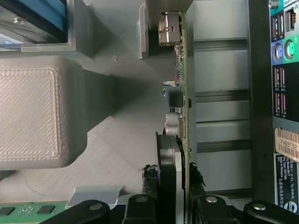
So how far away from us is the graphics card @ 181,100 in this picture? Measure in cm.

14.0 cm

So how far away from us is the surface at 280,216 in this picture? Measure in cm.

9.4 cm

So how far away from us is the surface at 223,96 in this picture? Measure in cm.

21.4 cm

So how far away from us is the surface at 95,140 in this picture? Measure in cm.

21.5 cm

